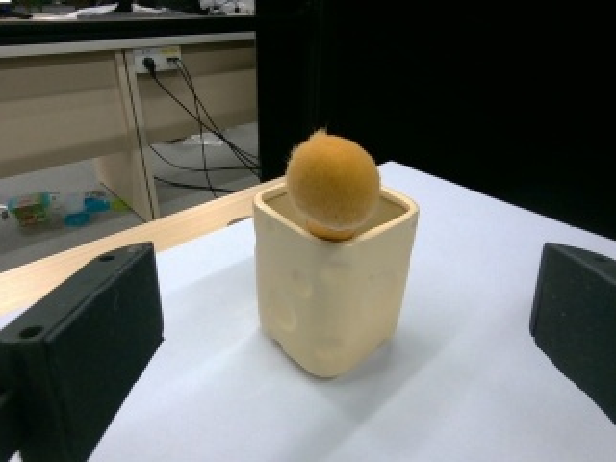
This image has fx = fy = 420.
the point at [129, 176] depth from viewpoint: 170 cm.
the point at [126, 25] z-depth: 93 cm.
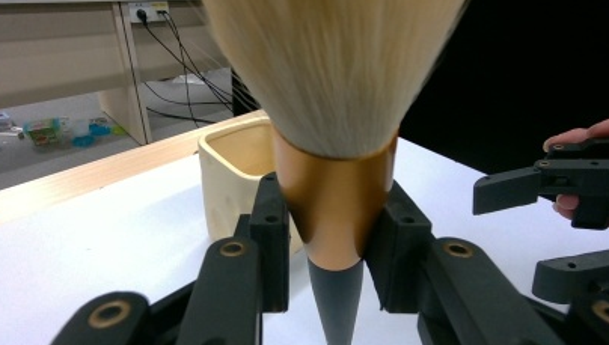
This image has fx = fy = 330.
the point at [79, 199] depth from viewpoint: 34 cm.
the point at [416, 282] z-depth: 8 cm.
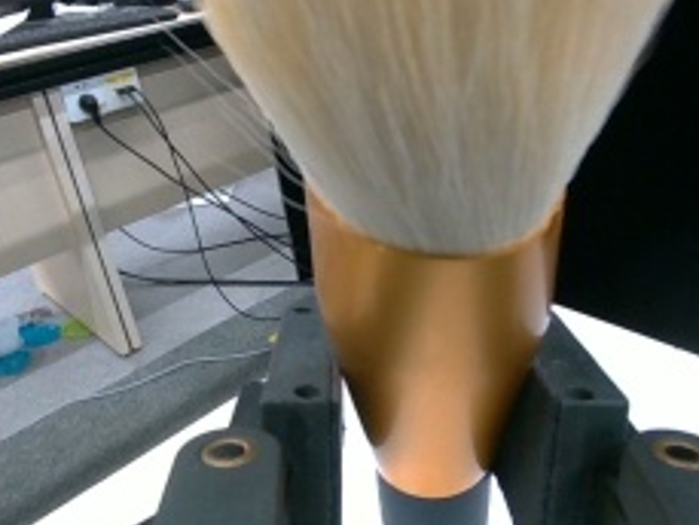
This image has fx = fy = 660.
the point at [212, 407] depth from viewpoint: 149 cm.
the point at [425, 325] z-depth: 7 cm.
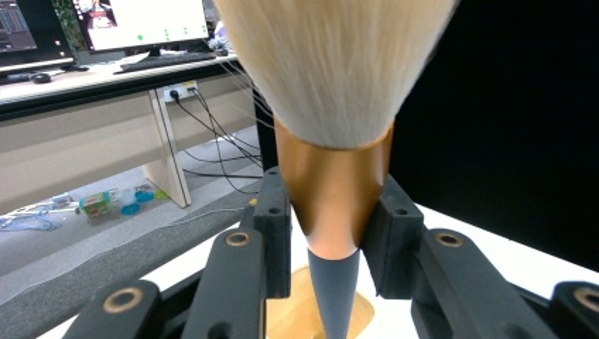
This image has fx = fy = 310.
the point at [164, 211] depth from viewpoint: 169 cm.
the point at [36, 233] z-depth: 157 cm.
